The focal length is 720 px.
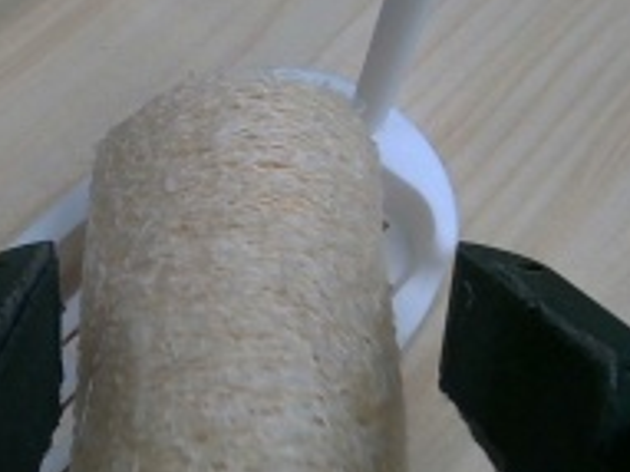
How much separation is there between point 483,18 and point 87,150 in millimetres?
104

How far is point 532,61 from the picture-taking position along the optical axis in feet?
0.610

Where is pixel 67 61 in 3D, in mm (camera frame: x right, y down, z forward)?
(-59, -42, 164)

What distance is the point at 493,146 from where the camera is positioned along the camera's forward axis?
17.2 cm

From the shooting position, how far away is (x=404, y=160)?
5.78 inches

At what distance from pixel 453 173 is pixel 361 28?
0.045 meters

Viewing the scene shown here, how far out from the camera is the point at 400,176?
0.476ft

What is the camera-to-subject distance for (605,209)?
0.556ft

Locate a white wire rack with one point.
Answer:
[427,209]

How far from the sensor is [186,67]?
16.9 cm

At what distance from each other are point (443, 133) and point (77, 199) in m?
0.087

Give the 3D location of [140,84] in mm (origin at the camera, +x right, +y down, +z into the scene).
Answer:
(-41, -36, 164)

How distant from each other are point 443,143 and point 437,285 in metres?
0.039

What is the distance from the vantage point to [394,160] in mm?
146

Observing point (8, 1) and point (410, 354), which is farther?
point (8, 1)

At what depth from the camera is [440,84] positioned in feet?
0.584
